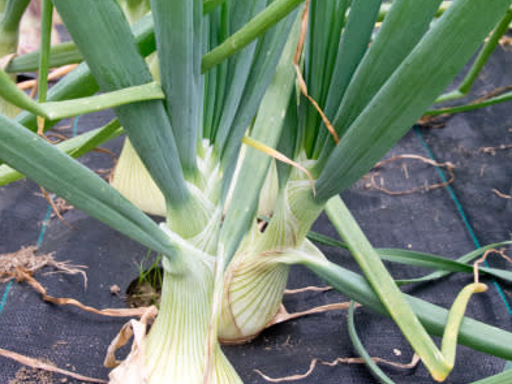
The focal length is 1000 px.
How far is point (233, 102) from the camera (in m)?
0.545
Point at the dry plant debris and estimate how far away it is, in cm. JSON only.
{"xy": [338, 363], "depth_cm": 63.3}
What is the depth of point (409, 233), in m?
0.806
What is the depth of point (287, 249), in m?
0.632
